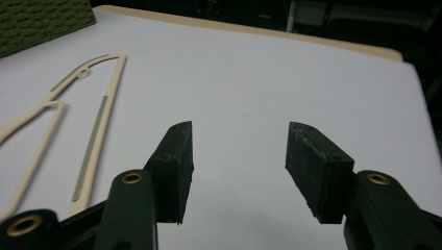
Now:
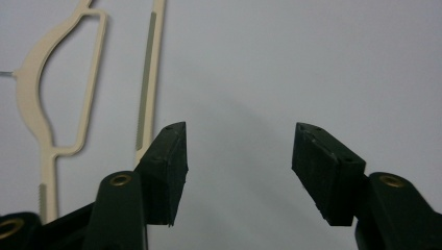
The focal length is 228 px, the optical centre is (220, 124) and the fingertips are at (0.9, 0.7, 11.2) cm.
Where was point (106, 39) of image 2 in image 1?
[62, 120]
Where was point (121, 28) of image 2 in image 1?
[76, 111]
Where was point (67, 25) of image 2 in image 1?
[27, 115]
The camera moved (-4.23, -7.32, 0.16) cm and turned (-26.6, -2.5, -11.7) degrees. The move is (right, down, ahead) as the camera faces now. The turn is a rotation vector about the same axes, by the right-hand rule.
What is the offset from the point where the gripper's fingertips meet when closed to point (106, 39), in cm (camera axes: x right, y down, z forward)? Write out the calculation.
Same point in image 1: (62, 120)
Lens distortion: small
Corrected for the turn = (62, 120) rotated by (26.6, 2.5, 11.7) degrees = (68, -30)
Disparity in y = -30 - 39 = -69 px
Pixels from centre = -30 - 124 = -154 px
Depth = (focal length * move down - pixels from centre * move ahead) / disparity = (228 * (-7.32) - (-154) * 0.16) / (-69) = (-1668.96 - (-24.64)) / (-69) = -1644.32 / (-69) = 23.8 cm
Right of the camera ≈ -12.0 cm
Down from the camera ≈ -9.1 cm
Offset = (right, down, depth) - fingertips = (-12.0, -9.1, 23.8) - (0.9, 0.7, 11.2) = (-12.9, -9.8, 12.6) cm
Would the fingertips close on that exact spot? no
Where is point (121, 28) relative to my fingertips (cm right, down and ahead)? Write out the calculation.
Same point in image 1: (76, 111)
Lens distortion: small
Corrected for the turn = (76, 111) rotated by (26.6, 2.5, 11.7) degrees = (83, -39)
Disparity in y = -39 - 28 = -67 px
Pixels from centre = -39 - 124 = -163 px
Depth = (focal length * move down - pixels from centre * move ahead) / disparity = (228 * (-7.32) - (-163) * 0.16) / (-67) = (-1668.96 - (-26.08)) / (-67) = -1642.88 / (-67) = 24.5 cm
Right of the camera ≈ -10.8 cm
Down from the camera ≈ -10.5 cm
Offset = (right, down, depth) - fingertips = (-10.8, -10.5, 24.5) - (0.9, 0.7, 11.2) = (-11.7, -11.2, 13.3) cm
Would the fingertips close on that exact spot? no
